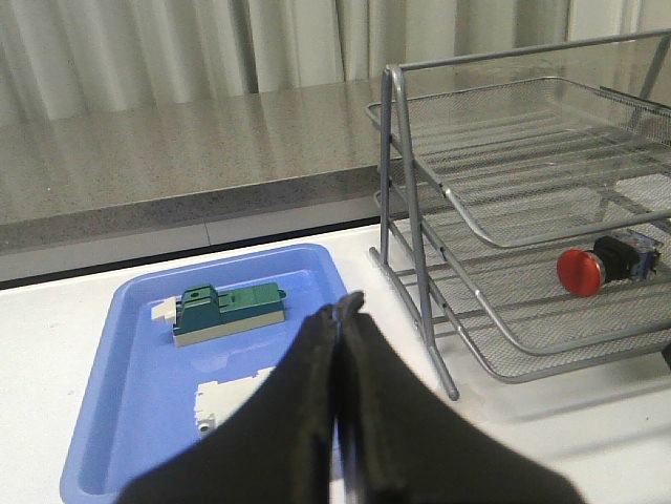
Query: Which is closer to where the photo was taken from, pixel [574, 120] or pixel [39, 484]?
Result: Pixel [39, 484]
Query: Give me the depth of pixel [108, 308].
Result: About 64.5 centimeters
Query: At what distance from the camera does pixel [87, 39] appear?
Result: About 113.3 centimeters
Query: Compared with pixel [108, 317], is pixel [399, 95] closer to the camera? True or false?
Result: True
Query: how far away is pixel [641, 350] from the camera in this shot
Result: About 41.5 centimeters
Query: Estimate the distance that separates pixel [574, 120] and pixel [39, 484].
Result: About 65.6 centimeters
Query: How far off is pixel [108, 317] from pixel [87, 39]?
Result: About 81.3 centimeters
